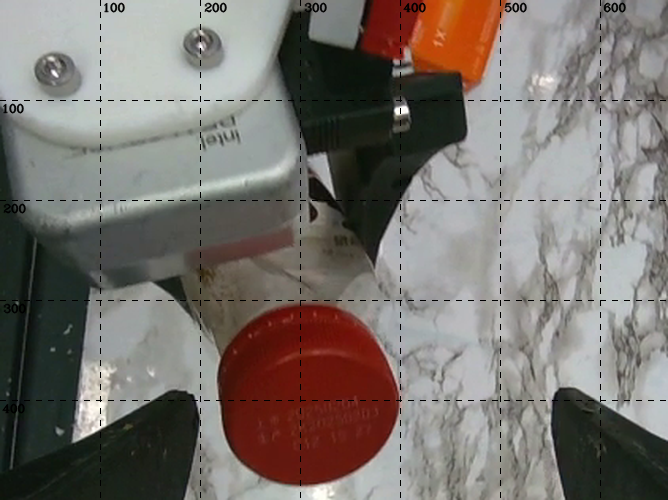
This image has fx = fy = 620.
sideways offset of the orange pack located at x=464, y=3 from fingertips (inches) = 2 right
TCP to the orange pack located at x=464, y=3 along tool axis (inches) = 13
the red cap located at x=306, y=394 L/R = left
